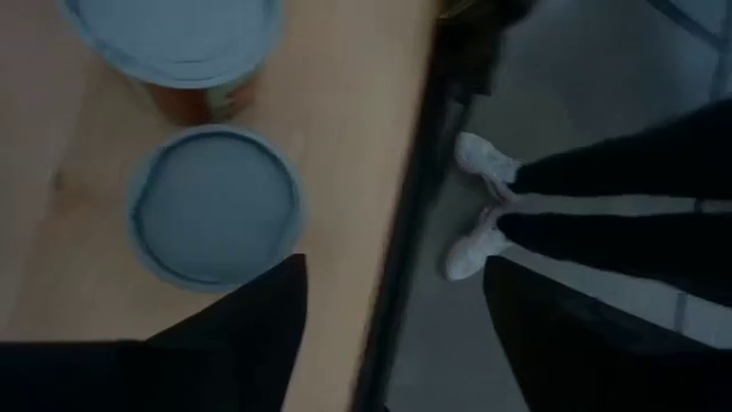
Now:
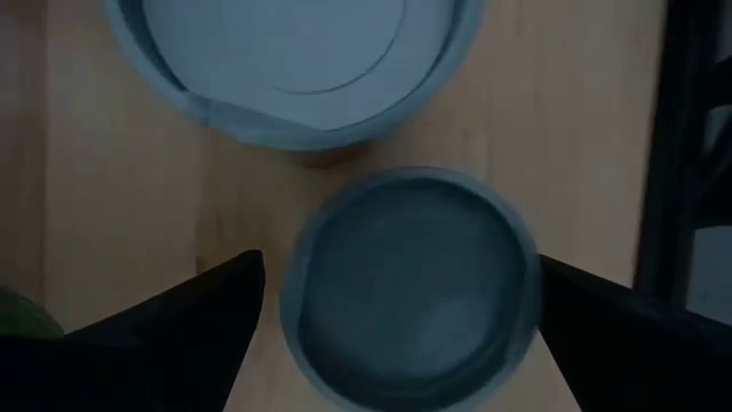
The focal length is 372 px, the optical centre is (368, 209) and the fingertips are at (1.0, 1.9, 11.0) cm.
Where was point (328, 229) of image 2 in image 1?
[169, 152]
